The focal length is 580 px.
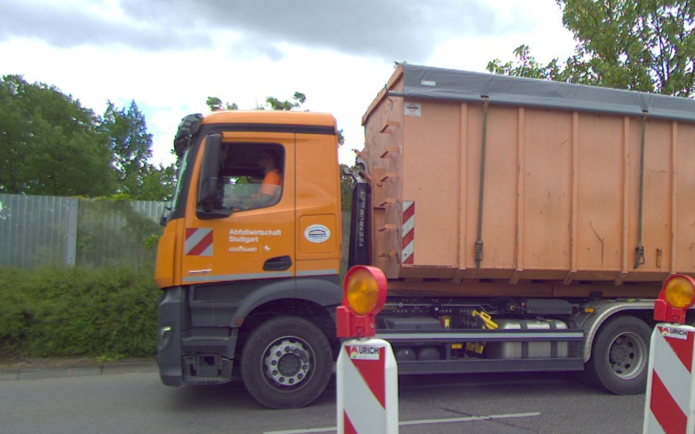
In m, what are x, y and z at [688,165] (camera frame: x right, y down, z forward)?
(4.59, -0.69, 7.45)

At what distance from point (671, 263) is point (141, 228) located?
29.1 ft

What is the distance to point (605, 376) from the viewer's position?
751 centimetres

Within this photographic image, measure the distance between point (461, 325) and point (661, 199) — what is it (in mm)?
3191

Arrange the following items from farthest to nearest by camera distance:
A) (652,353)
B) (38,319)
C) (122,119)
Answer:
1. (122,119)
2. (38,319)
3. (652,353)

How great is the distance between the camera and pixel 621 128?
23.8 feet

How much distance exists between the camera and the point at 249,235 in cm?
651

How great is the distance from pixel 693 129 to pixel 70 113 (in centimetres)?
3175

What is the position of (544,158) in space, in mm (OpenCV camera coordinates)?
(2448, -700, 7068)

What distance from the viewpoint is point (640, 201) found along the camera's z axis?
7277 millimetres

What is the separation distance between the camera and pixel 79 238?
10876 millimetres

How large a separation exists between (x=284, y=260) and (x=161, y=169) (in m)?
31.9

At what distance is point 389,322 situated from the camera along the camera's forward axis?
6568 millimetres

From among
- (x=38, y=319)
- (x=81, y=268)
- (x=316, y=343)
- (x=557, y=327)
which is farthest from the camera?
(x=81, y=268)

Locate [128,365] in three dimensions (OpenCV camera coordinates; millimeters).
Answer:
(-3050, 2020, 8529)

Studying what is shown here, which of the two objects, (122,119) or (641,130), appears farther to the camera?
(122,119)

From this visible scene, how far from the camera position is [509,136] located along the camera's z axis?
7011 mm

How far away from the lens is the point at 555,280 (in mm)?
7707

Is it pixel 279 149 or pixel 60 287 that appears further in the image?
pixel 60 287

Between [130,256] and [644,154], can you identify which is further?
[130,256]

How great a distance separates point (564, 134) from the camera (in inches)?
282

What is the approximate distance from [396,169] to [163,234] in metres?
5.29

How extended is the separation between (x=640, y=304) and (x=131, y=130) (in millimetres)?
33830
